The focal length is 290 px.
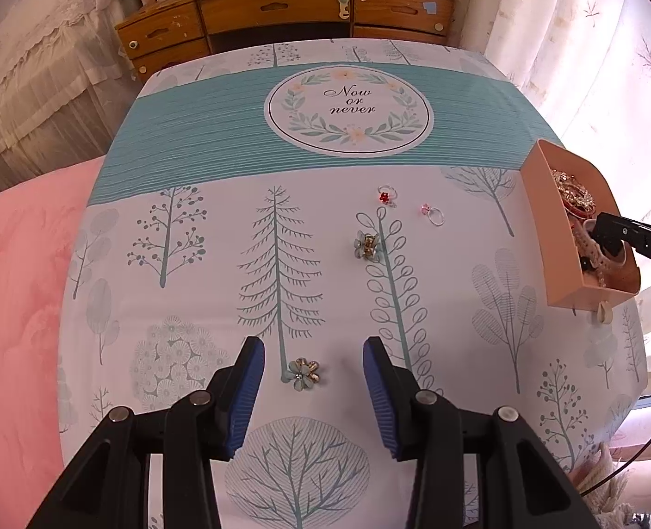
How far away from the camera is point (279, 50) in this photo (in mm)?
377

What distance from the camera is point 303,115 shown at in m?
0.291

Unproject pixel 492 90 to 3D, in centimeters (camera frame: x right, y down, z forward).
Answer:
(27.3, -28.1, 33.8)

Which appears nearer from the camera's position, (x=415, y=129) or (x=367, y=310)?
(x=367, y=310)

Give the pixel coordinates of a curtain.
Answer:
(600, 68)

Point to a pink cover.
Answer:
[12,299]

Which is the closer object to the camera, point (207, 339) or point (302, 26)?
point (207, 339)

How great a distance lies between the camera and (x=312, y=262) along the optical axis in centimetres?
21.7

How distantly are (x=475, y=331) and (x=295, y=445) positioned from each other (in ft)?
0.511

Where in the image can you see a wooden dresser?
[275, 16]

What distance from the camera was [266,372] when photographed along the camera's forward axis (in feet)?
0.602

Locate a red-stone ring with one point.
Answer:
(387, 196)

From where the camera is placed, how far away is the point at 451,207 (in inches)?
9.38

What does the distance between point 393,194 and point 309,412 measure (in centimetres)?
19.0

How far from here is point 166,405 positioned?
6.71 inches

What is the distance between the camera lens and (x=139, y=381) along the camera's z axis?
17.6 centimetres

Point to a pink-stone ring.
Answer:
(433, 213)

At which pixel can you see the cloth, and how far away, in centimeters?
(229, 128), 28.6 centimeters

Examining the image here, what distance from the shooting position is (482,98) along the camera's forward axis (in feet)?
1.062

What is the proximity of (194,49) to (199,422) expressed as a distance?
1138 mm

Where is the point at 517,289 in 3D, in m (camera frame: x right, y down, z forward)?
(0.166, 0.021, 0.205)

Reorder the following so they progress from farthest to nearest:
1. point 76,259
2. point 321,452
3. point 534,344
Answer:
point 76,259, point 534,344, point 321,452

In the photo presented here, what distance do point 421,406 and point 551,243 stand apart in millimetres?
232
